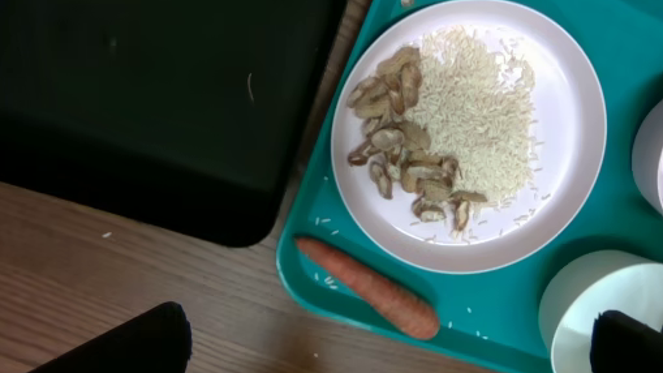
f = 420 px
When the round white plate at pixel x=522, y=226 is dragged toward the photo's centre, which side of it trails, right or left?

right

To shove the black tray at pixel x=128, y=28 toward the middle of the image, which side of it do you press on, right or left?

left

